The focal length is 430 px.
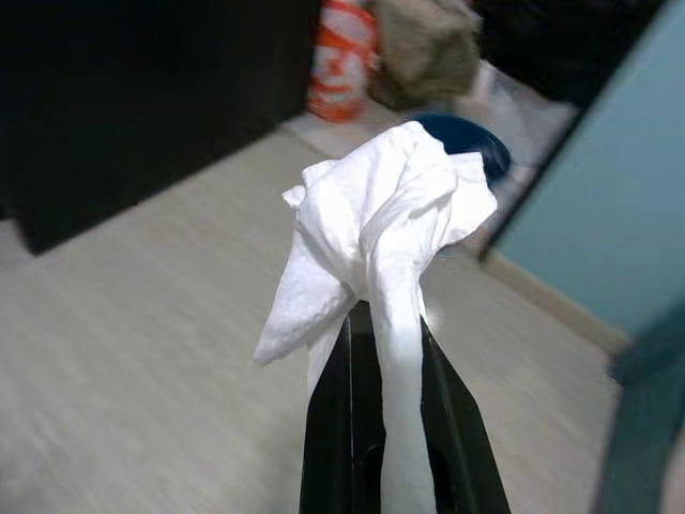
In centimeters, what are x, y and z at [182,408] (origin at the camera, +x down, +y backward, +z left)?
(29.2, -81.4, 29.7)

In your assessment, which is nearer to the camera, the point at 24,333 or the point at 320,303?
the point at 320,303

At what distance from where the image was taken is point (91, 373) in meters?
0.82

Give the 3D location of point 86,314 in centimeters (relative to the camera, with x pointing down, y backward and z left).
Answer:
(12.5, -88.1, 51.6)

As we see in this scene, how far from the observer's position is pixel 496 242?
1.16 m

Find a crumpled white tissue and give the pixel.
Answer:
(375, 229)

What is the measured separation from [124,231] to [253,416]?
53.1 cm

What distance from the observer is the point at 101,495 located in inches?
27.48

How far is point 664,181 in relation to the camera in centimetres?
87.0

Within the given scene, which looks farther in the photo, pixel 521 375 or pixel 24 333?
pixel 521 375

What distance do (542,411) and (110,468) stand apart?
86.1 centimetres

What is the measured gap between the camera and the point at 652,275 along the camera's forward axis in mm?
969

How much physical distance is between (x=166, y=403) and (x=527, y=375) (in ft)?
2.58

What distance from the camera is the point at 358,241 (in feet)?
0.34

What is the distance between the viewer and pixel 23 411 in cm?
75.6

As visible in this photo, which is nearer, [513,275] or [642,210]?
[642,210]

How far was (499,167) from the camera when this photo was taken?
1.09 m
